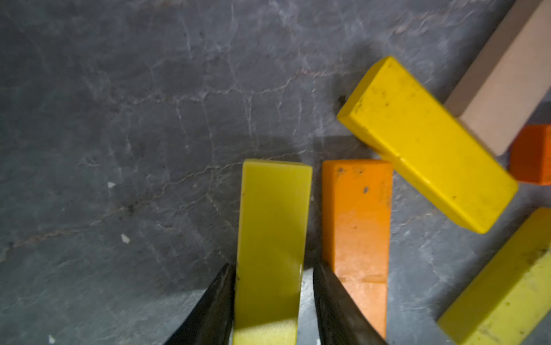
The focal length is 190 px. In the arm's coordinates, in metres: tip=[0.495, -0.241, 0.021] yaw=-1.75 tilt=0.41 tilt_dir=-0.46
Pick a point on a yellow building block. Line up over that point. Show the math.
Yellow building block: at (278, 300)
Going straight down, the gripper lands at: (274, 274)
Gap right in the image ≈ 0.000 m
Gap up in the image ≈ -0.003 m
Image right, in the arm's axes = (cos(yaw), sin(yaw)) = (cos(-1.75), sin(-1.75)) = (-0.178, -0.984)
Image up, in the arm's axes = (-sin(yaw), cos(yaw)) = (0.984, -0.178)
Move = gap right × image right + gap up × image up = 0.000 × (-0.178, -0.984) + (-0.003) × (0.984, -0.178) = (-0.003, 0.001) m
Goal = tip + move = (0.495, -0.241) + (-0.003, 0.001) = (0.492, -0.240) m
Length of the move = √((-0.003)² + 0.001²) = 0.003 m
Lined up before moving (within 0.02 m)? 0.003 < 0.02, so yes
